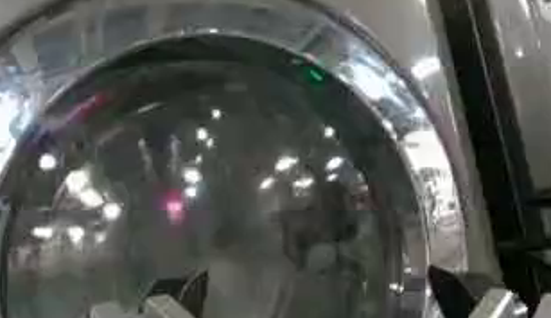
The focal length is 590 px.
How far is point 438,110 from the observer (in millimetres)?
706

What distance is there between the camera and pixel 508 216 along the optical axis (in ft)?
2.563

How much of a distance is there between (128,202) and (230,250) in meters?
0.114

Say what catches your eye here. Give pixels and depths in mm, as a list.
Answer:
- door (189, 187): 600 mm

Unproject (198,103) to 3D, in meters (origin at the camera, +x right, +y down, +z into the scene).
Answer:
(-0.078, -0.057, 0.611)

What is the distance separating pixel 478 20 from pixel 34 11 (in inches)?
21.59

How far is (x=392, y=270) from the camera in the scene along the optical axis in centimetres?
66.2

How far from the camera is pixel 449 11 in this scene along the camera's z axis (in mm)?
812

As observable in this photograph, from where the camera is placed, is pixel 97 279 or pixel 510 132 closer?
pixel 97 279

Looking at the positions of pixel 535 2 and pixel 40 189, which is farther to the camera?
pixel 535 2

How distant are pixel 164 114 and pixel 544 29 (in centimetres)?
51.9

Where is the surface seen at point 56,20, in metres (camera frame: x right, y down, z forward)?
(-0.198, -0.125, 0.540)

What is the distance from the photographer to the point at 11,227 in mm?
523

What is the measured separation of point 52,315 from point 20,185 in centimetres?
11.9

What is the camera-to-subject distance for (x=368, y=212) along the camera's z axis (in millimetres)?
667

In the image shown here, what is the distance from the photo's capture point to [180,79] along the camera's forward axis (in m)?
0.600

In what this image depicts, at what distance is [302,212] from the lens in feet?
2.111
